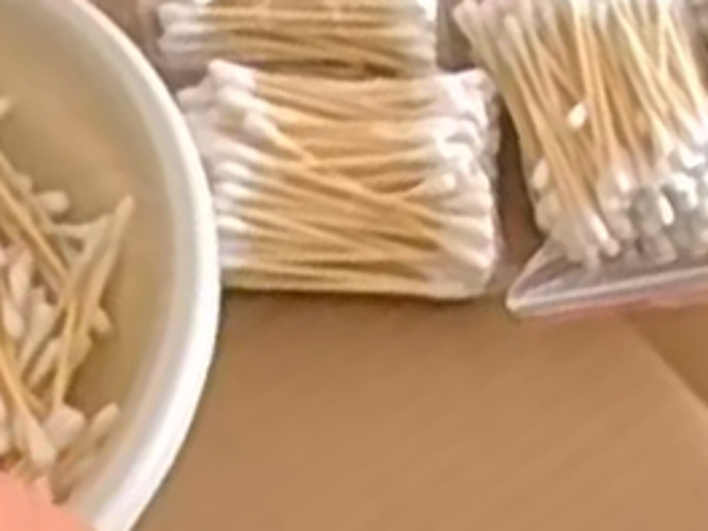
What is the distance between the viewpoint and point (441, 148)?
17.20 inches

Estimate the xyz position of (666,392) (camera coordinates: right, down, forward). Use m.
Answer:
(0.076, 0.031, 0.435)

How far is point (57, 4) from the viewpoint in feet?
1.364

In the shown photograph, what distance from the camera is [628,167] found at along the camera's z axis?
431mm

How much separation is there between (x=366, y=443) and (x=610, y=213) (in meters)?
0.080

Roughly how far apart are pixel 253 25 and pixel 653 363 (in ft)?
0.441

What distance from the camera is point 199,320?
382 millimetres

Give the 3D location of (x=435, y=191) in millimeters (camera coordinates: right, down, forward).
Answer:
(20, -18, 435)

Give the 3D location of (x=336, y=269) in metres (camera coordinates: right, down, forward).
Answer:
(-0.004, 0.001, 0.439)

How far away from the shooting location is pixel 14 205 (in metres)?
0.440

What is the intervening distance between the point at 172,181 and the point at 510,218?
0.098m

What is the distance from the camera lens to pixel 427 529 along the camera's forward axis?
41.5 centimetres

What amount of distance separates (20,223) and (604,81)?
0.145 metres

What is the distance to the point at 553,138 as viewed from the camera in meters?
0.446

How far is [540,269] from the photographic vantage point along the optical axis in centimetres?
42.3

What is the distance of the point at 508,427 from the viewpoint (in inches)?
16.89
